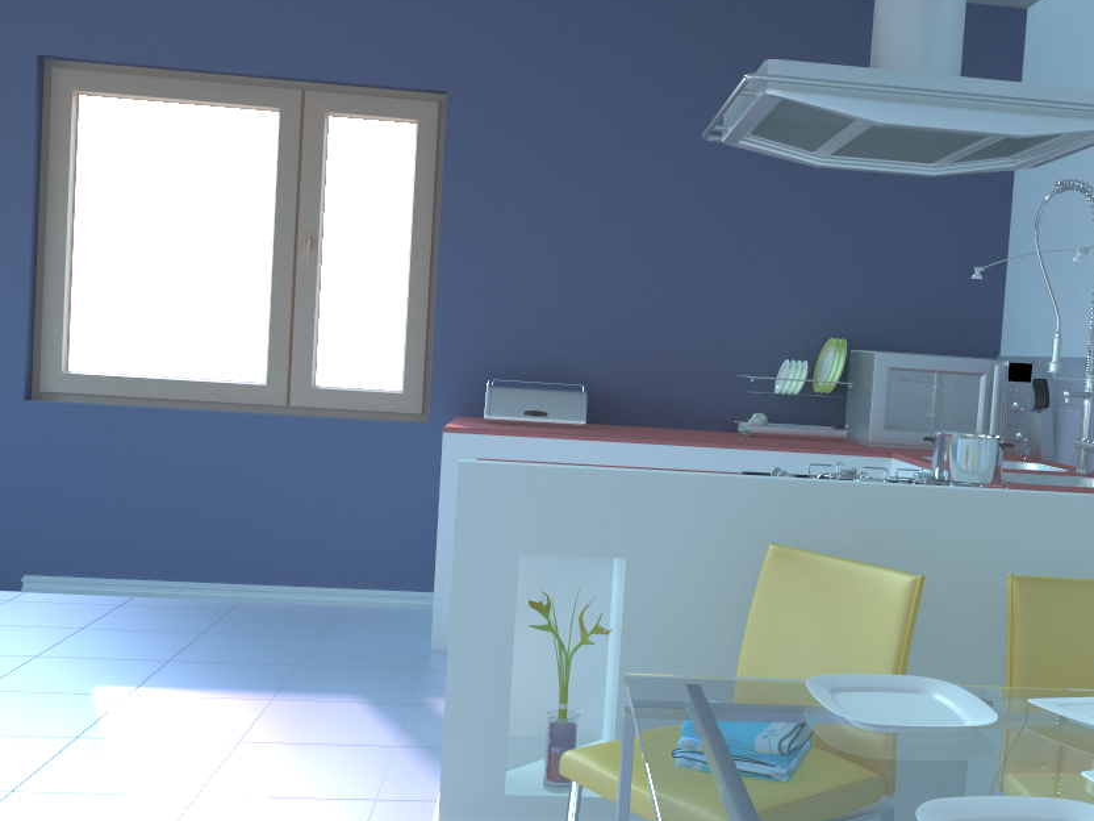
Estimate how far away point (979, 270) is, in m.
3.948
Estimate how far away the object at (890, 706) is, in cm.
152.3
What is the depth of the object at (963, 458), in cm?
265.4
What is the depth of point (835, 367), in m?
4.465
